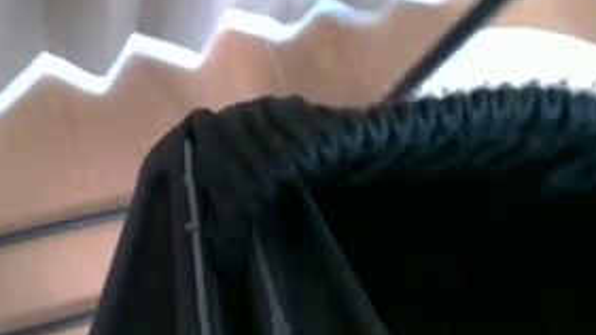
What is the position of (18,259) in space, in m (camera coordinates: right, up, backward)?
(-0.485, -0.161, -1.132)

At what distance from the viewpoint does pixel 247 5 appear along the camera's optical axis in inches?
47.67

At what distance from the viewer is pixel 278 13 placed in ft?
4.205

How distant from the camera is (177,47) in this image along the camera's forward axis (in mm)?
1256

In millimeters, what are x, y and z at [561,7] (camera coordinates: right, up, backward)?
(533, 331, -1579)

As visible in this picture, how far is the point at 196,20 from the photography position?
3.913ft

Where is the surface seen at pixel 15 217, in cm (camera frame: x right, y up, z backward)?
(-49.8, -8.8, -115.6)

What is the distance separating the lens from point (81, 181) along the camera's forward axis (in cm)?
122.6

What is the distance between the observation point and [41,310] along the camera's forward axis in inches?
43.80

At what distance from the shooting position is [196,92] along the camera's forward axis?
136.1 centimetres

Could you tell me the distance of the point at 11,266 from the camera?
1.123 m

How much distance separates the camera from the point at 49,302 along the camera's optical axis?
44.24 inches
